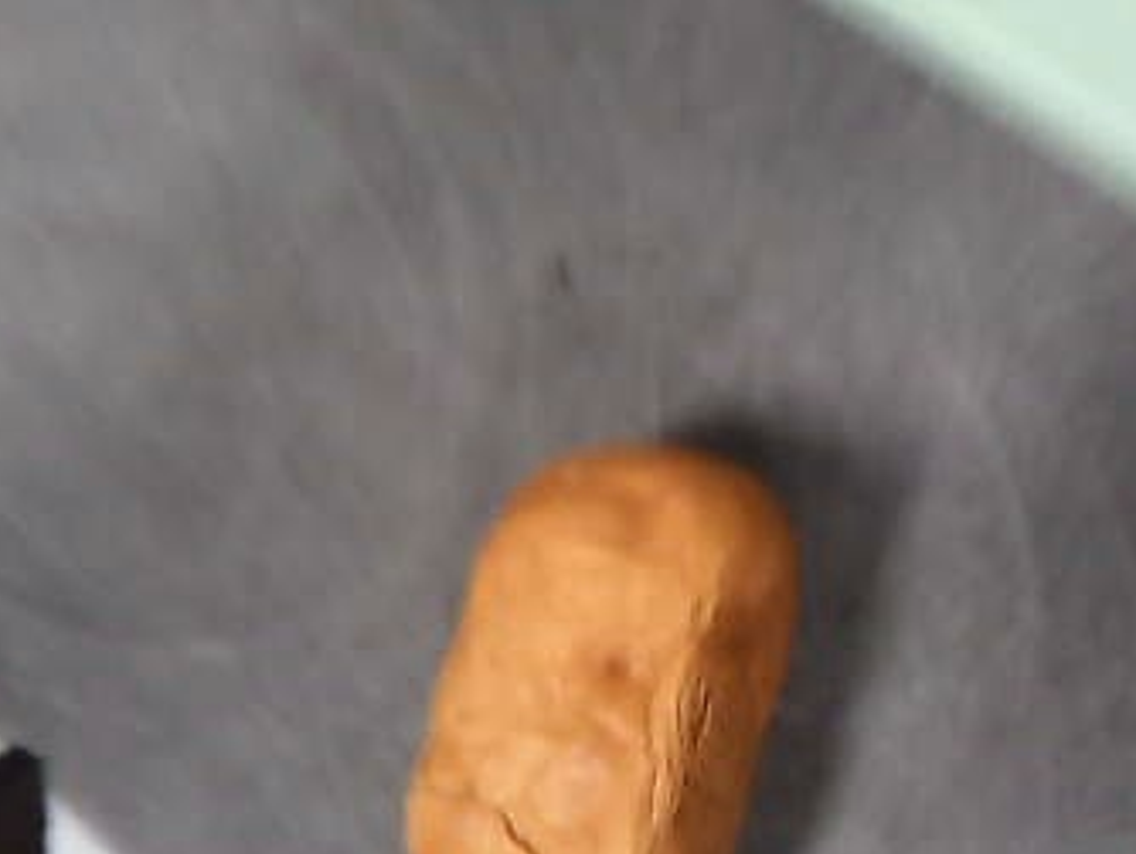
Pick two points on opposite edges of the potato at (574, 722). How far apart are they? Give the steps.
Physical size ≈ 5.1 cm
Edges: (436, 686), (752, 770)
Size in the image = √((752 − 436)² + (770 − 686)²) = 327 px
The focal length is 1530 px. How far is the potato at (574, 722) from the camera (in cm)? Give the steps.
Distance = focal length × physical size ÷ size in the image = 1530 × 5.1 ÷ 327 = 23.9 cm
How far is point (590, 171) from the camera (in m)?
0.281
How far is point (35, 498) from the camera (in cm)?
30.7
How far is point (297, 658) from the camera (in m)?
0.290
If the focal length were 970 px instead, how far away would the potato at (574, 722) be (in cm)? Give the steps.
Distance = focal length × physical size ÷ size in the image = 970 × 5.1 ÷ 327 = 15.1 cm
